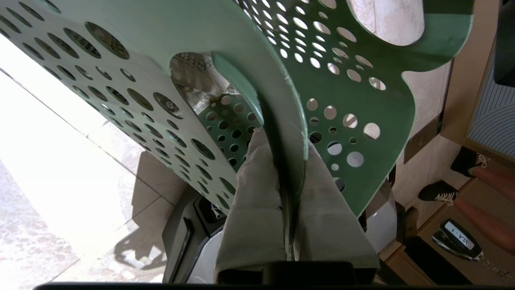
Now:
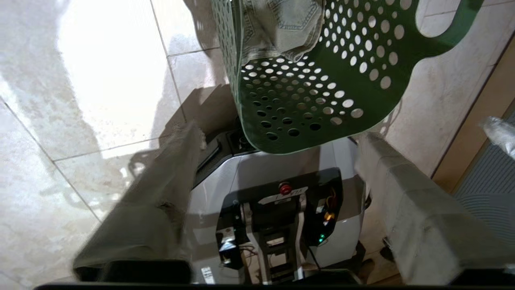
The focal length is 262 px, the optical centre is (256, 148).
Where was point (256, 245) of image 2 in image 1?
hidden
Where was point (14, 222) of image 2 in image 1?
out of view
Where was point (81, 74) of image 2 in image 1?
out of view
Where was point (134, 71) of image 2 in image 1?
[58, 170]
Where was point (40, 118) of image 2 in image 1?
out of view
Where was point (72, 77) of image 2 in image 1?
out of view
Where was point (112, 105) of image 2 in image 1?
[57, 216]
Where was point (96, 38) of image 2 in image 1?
out of view
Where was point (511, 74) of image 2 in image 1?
out of view
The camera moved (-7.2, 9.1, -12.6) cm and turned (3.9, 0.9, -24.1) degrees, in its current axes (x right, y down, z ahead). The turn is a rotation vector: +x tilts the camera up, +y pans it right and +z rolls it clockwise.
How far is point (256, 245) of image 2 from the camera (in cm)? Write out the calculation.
Same point in image 1: hidden, so can't triangulate
Depth ≈ 72.1 cm
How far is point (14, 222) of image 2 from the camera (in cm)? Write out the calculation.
Same point in image 1: out of view, so can't triangulate
Depth ≈ 71.0 cm
